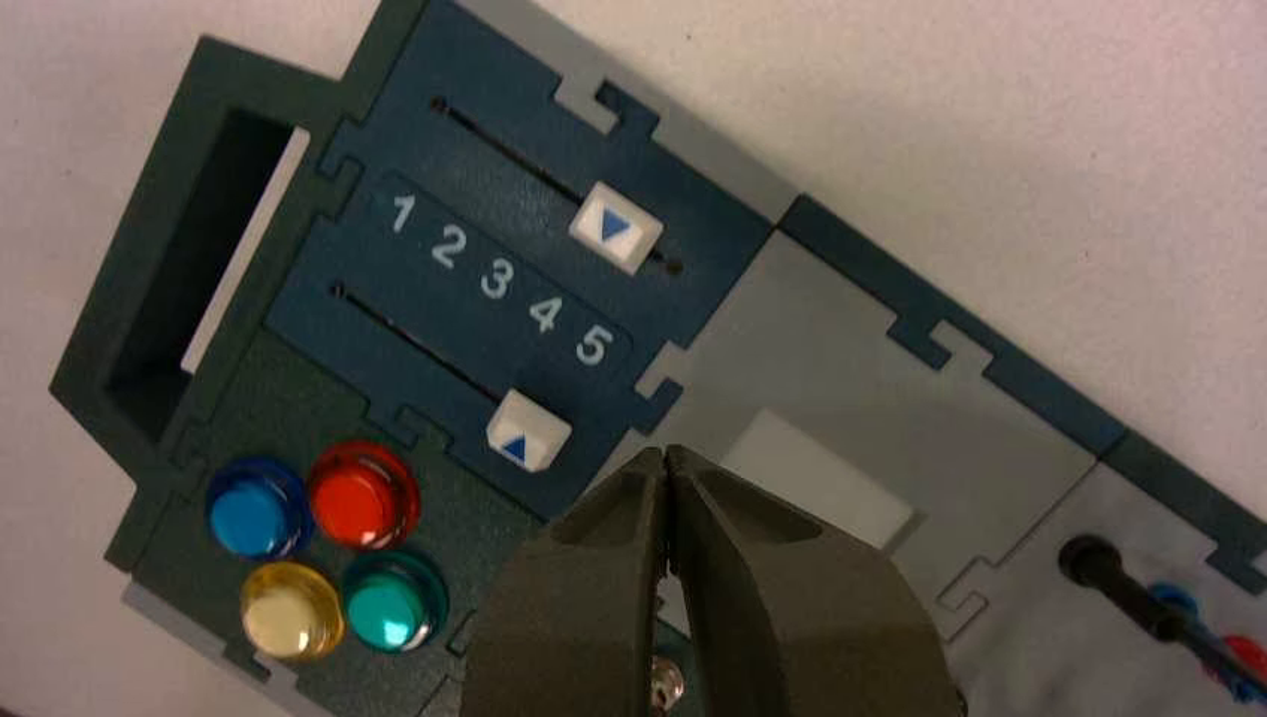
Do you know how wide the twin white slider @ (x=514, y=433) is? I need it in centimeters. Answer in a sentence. To fit around the twin white slider @ (x=514, y=433), the fingers should spread 1.9 cm.
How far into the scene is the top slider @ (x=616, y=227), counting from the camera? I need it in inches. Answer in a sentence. The camera sees the top slider @ (x=616, y=227) at a depth of 5.5 in.
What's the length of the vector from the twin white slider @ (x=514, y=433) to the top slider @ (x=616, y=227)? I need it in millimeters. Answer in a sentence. Going straight from the twin white slider @ (x=514, y=433) to the top slider @ (x=616, y=227) covers 55 mm.
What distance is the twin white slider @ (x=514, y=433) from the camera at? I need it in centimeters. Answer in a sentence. The range from the camera to the twin white slider @ (x=514, y=433) is 15.3 cm.
